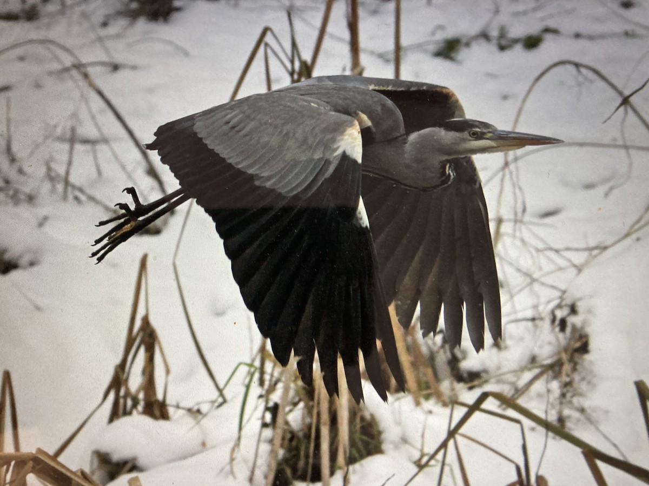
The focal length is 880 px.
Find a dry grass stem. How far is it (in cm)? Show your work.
Location: (405, 358)
Endpoints: (390, 304), (418, 405)
Size in pixels = √((418 − 390)² + (405 − 304)²) = 105 px
Real size ≈ 19.4 cm
Depth = focal length × real size ÷ size in pixels = 880 × 19.4 ÷ 105 = 162.6 cm
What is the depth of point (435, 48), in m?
1.61
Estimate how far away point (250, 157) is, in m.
1.35
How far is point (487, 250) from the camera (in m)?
1.56
